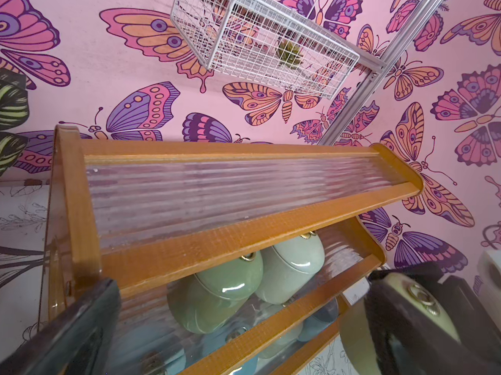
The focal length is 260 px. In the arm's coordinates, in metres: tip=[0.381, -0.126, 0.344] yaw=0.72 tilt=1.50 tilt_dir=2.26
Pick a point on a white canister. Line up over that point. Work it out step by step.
White canister: at (293, 259)
Where the gripper would land: (202, 349)
Gap right in the image ≈ 0.104 m
Gap up in the image ≈ 0.117 m
Image right, in the arm's axes = (cos(yaw), sin(yaw)) = (cos(0.72), sin(0.72)) = (0.752, 0.659)
Image up, in the arm's axes = (-sin(yaw), cos(yaw)) = (-0.659, 0.752)
Move = gap right × image right + gap up × image up = 0.104 × (0.752, 0.659) + 0.117 × (-0.659, 0.752) = (0.001, 0.157) m
Target = tip + move = (0.381, -0.126) + (0.001, 0.157) = (0.382, 0.031) m
Length of the move = √(0.001² + 0.157²) = 0.157 m
Lined up to begin with (within 0.02 m)? 0.157 ≥ 0.02, so no
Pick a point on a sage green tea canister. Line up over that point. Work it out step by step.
Sage green tea canister: at (207, 297)
Where the gripper would land: (202, 349)
Gap right in the image ≈ 0.021 m
Gap up in the image ≈ 0.067 m
Image right, in the arm's axes = (cos(yaw), sin(yaw)) = (cos(0.72), sin(0.72)) = (0.752, 0.659)
Image up, in the arm's axes = (-sin(yaw), cos(yaw)) = (-0.659, 0.752)
Move = gap right × image right + gap up × image up = 0.021 × (0.752, 0.659) + 0.067 × (-0.659, 0.752) = (-0.028, 0.064) m
Target = tip + move = (0.381, -0.126) + (-0.028, 0.064) = (0.353, -0.062) m
Length of the move = √((-0.028)² + 0.064²) = 0.070 m
Lined up to begin with (within 0.02 m)? 0.070 ≥ 0.02, so no
